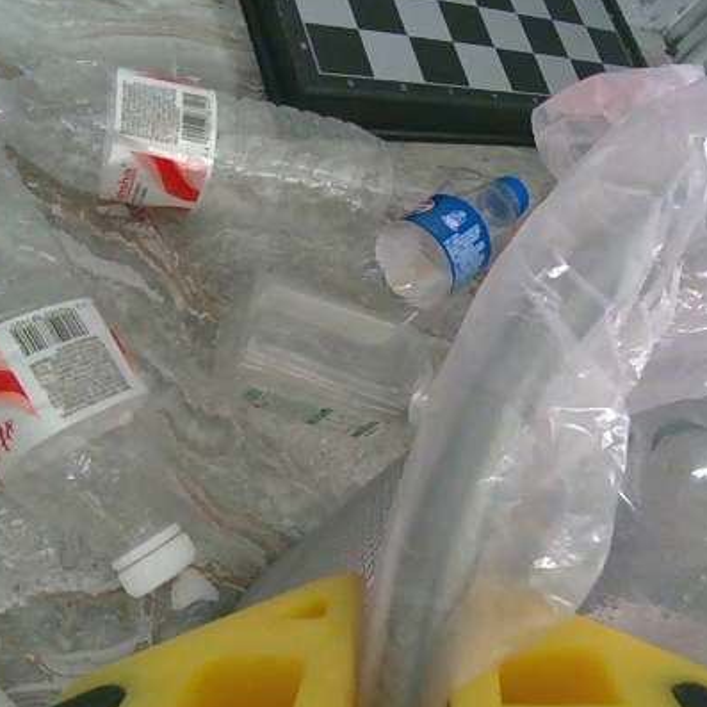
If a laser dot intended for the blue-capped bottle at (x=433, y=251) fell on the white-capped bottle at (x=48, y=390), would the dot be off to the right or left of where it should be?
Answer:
Left
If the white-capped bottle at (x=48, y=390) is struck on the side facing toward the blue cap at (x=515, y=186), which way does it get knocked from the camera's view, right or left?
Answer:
Left
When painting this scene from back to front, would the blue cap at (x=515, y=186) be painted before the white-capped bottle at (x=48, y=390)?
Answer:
Yes
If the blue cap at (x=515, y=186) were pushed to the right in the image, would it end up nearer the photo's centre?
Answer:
No
